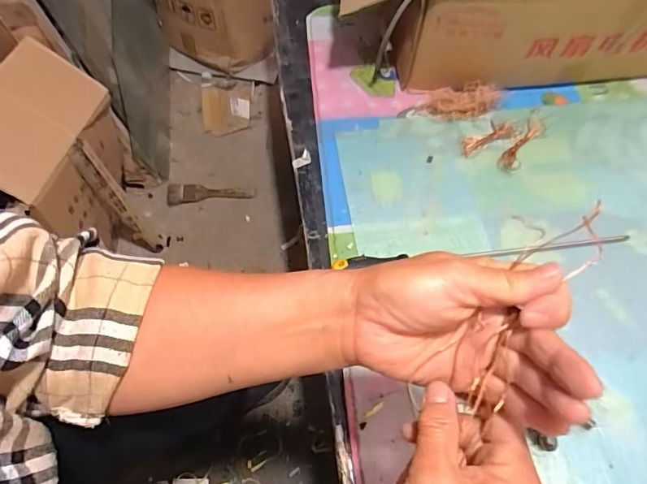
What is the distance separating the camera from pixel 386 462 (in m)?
0.461

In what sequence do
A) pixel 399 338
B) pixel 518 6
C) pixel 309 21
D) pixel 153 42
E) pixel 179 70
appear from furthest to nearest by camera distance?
1. pixel 179 70
2. pixel 153 42
3. pixel 309 21
4. pixel 518 6
5. pixel 399 338

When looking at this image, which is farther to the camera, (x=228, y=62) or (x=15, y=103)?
(x=228, y=62)

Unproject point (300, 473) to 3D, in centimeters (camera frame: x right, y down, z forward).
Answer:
(-3.7, 36.7, 72.9)

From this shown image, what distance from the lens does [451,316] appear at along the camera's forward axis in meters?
0.246

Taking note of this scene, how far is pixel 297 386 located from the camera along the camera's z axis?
0.782 metres

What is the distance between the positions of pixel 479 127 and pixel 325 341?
560mm

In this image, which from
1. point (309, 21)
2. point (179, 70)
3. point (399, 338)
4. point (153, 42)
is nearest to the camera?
point (399, 338)

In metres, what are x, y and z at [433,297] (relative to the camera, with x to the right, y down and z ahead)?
(0.058, 0.029, 0.244)

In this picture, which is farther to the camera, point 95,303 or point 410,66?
point 410,66

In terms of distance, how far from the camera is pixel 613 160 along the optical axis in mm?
690

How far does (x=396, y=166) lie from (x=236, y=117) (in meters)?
0.595

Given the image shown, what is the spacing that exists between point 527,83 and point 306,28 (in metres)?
0.418

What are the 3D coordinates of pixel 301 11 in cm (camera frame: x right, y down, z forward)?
(-4.4, -45.2, 90.4)

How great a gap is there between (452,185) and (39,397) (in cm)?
54.5

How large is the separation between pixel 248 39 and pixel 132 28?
27.4cm

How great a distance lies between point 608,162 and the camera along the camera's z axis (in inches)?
27.12

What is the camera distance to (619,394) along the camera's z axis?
0.497m

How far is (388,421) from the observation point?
1.575 ft

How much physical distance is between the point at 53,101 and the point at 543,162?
0.727 meters

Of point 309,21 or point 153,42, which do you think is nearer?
point 309,21

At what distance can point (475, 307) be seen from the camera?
254 mm

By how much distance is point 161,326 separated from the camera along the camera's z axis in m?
0.279
